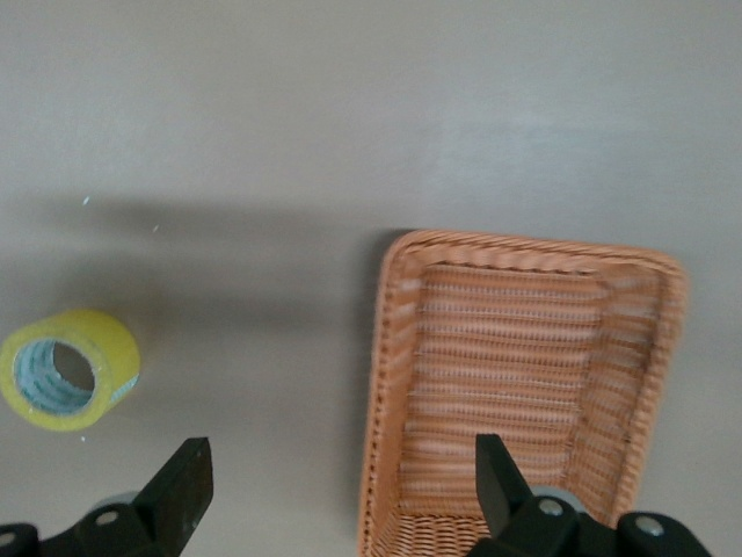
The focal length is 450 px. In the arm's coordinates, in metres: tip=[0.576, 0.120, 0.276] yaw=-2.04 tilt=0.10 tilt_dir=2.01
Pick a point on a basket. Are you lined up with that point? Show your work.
Basket: pixel (537, 342)
Spot straight below the gripper: (377, 288)
Gap right in the image ≈ 0.153 m
Gap up in the image ≈ -0.054 m
Image right, in the arm's axes = (cos(yaw), sin(yaw)) = (cos(-2.04), sin(-2.04)) = (-0.452, -0.892)
Image up, in the arm's axes = (-sin(yaw), cos(yaw)) = (0.892, -0.452)
Move = gap right × image right + gap up × image up = 0.153 × (-0.452, -0.892) + (-0.054) × (0.892, -0.452) = (-0.117, -0.112) m
New position = tip + move = (0.576, 0.120) + (-0.117, -0.112) = (0.459, 0.008) m
Distance to move = √((-0.117)² + (-0.112)²) = 0.162 m
Lined up (within 0.02 m)? 0.162 ≥ 0.02, so no
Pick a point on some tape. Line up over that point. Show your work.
Tape: pixel (52, 397)
Spot straight below the gripper: (377, 288)
Gap right in the image ≈ -0.325 m
Gap up in the image ≈ -0.107 m
Image right, in the arm's axes = (cos(yaw), sin(yaw)) = (cos(-2.04), sin(-2.04)) = (-0.452, -0.892)
Image up, in the arm's axes = (-sin(yaw), cos(yaw)) = (0.892, -0.452)
Move = gap right × image right + gap up × image up = -0.325 × (-0.452, -0.892) + (-0.107) × (0.892, -0.452) = (0.051, 0.338) m
New position = tip + move = (0.576, 0.120) + (0.051, 0.338) = (0.627, 0.458) m
Distance to move = √(0.051² + 0.338²) = 0.342 m
Lined up before the move (within 0.02 m)? 0.342 ≥ 0.02, so no
